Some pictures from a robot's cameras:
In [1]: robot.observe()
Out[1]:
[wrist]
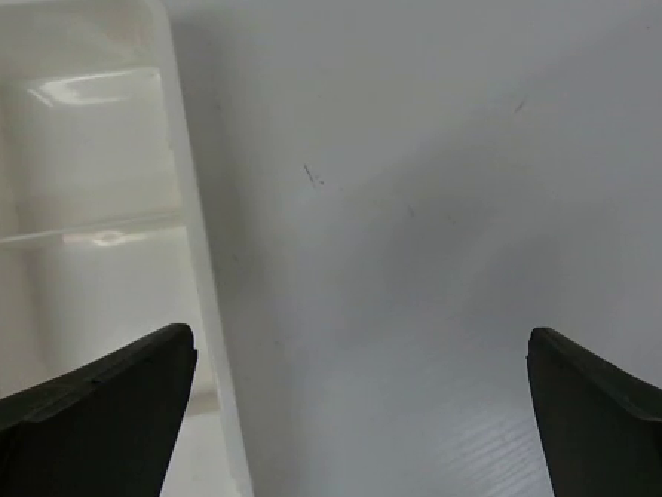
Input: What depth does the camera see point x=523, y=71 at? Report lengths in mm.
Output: Point x=523, y=71 sits about 316 millimetres away.
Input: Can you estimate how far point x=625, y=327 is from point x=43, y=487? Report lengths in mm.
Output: Roughly 303 millimetres.
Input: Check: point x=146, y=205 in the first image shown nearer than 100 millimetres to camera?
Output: nope
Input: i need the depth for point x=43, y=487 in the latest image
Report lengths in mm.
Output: Somewhere near 88 millimetres.
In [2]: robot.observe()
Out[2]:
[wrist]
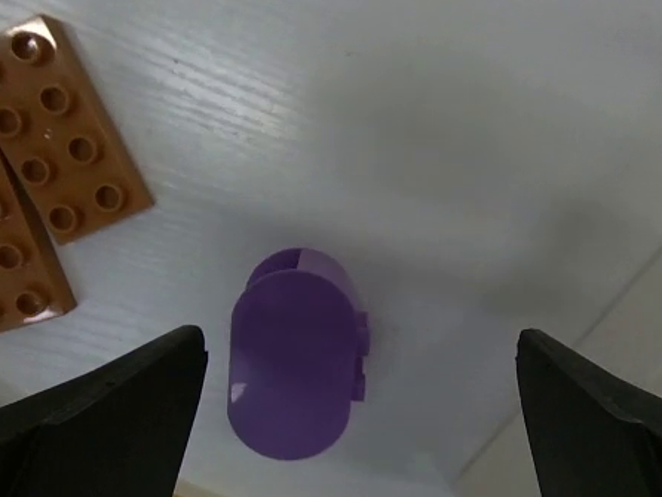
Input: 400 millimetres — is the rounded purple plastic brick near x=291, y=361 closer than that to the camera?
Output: yep
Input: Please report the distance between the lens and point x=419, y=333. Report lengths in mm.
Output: 208 millimetres.
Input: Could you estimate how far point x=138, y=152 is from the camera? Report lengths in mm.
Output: It's 195 millimetres away.
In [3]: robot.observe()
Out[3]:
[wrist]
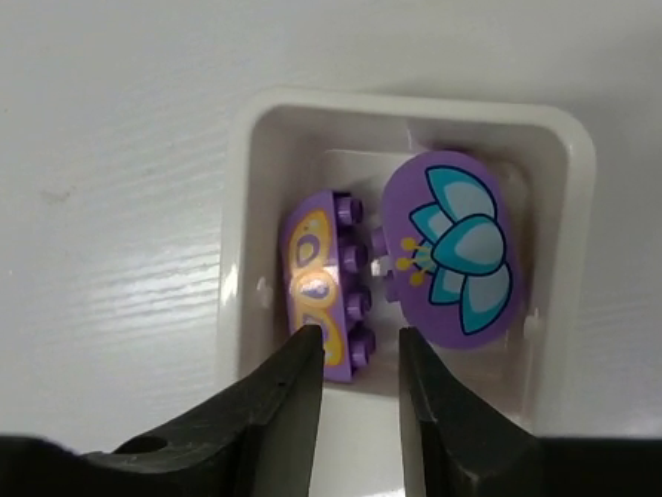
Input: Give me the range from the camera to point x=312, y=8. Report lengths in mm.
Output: Roughly 219 millimetres.
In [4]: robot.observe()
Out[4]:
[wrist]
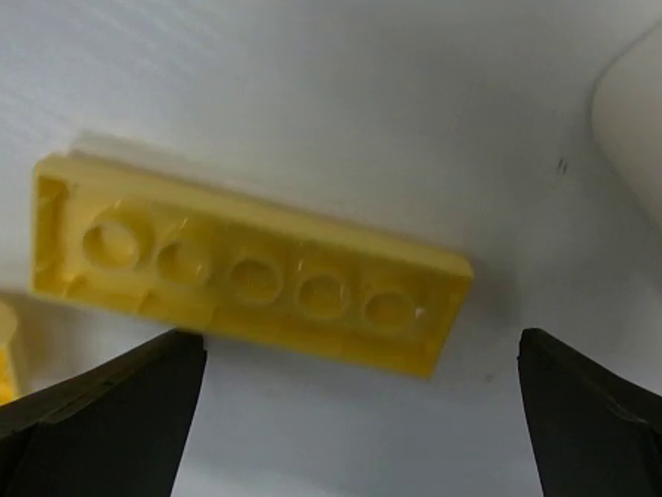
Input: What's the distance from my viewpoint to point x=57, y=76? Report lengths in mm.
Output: It's about 126 millimetres away.
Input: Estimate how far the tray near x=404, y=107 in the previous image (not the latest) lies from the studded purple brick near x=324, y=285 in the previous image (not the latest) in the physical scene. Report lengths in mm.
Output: About 61 millimetres apart.
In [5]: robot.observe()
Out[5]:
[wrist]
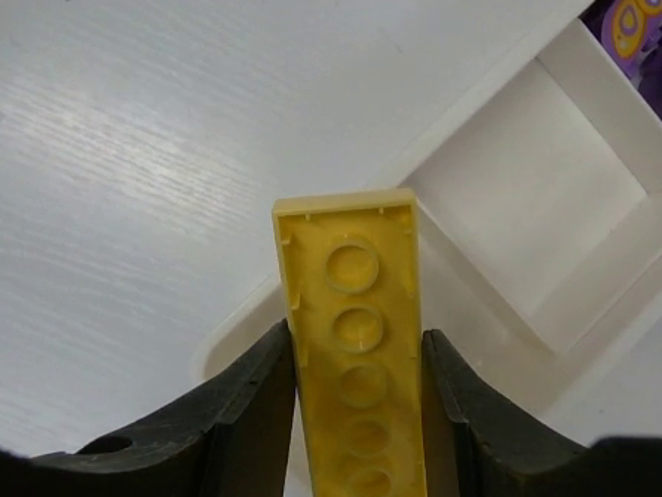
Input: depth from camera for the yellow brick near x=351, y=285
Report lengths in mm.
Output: Approximately 131 millimetres.
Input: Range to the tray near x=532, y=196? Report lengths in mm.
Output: I'd say 237 millimetres.
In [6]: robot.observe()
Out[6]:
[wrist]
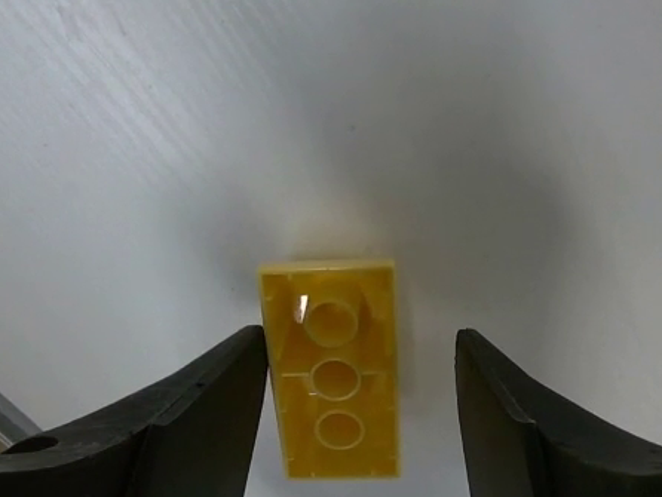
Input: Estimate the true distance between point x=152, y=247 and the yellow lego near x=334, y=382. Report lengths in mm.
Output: Approximately 60 millimetres.
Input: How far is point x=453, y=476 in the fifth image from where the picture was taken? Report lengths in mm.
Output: Close to 75 millimetres.
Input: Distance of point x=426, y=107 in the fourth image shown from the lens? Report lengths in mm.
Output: I'd estimate 126 millimetres.
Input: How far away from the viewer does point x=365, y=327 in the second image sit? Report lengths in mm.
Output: 200 millimetres.
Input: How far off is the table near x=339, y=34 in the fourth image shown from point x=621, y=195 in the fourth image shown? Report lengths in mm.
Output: I get 75 millimetres.
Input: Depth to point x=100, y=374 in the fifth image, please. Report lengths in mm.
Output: Approximately 229 millimetres.
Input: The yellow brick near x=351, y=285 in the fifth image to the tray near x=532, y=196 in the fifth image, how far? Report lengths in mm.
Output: Best guess: 135 millimetres.
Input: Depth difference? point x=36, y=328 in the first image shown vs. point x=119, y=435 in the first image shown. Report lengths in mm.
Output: The gap is 169 millimetres.
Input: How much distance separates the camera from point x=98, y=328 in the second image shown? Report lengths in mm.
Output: Maybe 208 millimetres.
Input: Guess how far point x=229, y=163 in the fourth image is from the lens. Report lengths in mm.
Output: Close to 133 millimetres.
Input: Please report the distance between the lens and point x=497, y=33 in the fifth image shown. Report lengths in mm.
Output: 238 millimetres from the camera.
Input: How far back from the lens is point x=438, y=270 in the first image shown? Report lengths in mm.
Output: It's roughly 303 millimetres from the lens.
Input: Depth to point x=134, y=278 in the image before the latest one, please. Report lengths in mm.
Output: Approximately 229 millimetres.
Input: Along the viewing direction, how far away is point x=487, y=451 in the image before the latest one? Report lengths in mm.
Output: Maybe 69 millimetres.
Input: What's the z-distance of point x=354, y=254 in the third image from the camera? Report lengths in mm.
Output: Around 184 millimetres.
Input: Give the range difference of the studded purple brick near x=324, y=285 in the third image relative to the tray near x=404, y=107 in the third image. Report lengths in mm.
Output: My estimate is 30 millimetres.
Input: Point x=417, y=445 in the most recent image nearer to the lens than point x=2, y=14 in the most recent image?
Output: nope
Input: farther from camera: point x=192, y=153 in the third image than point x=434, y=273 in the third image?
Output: yep
